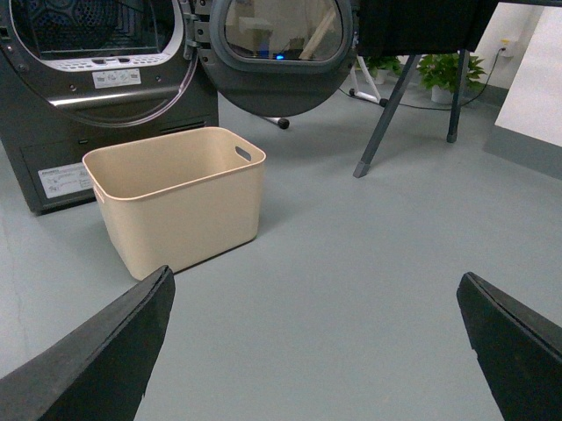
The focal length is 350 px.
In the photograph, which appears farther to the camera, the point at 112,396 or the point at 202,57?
the point at 202,57

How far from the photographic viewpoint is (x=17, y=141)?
2.878 ft

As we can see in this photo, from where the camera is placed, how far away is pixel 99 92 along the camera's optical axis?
929mm

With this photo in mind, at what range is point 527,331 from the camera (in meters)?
0.075

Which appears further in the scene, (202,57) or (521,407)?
(202,57)

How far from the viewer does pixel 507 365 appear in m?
0.081

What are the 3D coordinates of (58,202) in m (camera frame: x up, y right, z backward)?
(0.039, -0.630, -0.987)

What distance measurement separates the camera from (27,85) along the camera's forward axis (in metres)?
0.845

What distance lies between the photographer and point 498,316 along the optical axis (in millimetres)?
83

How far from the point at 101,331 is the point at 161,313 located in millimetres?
21

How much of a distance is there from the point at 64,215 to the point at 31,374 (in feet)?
3.640

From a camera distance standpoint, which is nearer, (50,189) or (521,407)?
(521,407)

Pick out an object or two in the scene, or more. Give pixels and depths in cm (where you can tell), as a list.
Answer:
- hamper [180, 197]: 72.6 cm
- hanger [386, 115]

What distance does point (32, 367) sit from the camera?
0.061m

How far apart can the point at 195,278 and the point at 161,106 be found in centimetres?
52.2

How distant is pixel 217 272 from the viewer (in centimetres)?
85.9

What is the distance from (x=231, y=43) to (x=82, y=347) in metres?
1.081

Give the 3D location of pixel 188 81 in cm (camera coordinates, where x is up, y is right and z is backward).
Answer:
(39.6, -27.1, -102.5)
